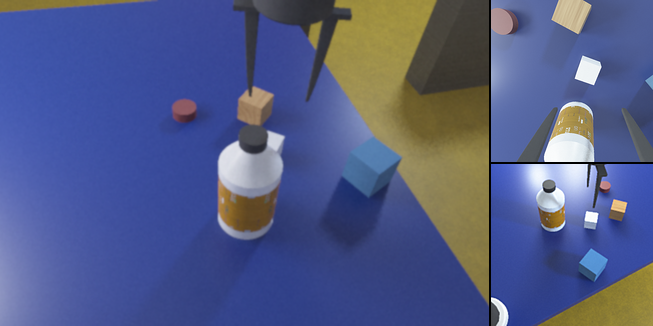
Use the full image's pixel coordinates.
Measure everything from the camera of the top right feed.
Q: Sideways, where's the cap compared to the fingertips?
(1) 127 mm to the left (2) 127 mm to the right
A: (1) 127 mm to the left
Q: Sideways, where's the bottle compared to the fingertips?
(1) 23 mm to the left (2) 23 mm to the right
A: (1) 23 mm to the left
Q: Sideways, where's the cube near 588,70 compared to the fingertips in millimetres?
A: 2 mm to the left
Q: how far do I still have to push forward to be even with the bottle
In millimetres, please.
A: 26 mm
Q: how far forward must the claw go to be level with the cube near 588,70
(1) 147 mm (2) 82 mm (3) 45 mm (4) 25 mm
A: (2) 82 mm
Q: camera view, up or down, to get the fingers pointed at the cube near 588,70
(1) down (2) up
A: (2) up
